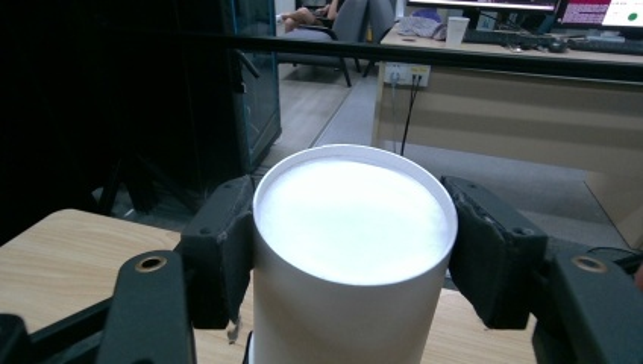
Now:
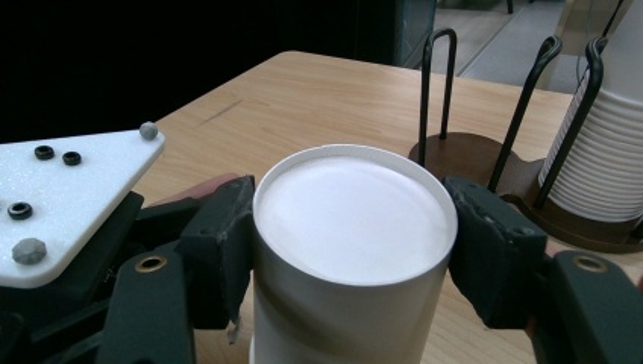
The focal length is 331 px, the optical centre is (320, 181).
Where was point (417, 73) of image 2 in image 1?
hidden
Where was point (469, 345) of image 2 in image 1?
out of view
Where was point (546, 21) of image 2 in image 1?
[377, 94]
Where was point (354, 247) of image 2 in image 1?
moved
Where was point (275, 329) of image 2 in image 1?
on the gripper
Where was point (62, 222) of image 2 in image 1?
out of view
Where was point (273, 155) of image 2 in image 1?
out of view
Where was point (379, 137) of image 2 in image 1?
out of view
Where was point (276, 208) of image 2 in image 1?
moved
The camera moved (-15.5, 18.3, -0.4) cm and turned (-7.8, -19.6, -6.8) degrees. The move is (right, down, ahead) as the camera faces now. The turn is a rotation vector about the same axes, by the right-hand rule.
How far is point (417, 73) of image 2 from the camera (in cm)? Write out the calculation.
Same point in image 1: hidden, so can't triangulate
Estimated depth ≈ 51.7 cm
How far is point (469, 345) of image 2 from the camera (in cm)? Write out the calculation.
Same point in image 1: out of view, so can't triangulate
Estimated depth ≈ 20.8 cm
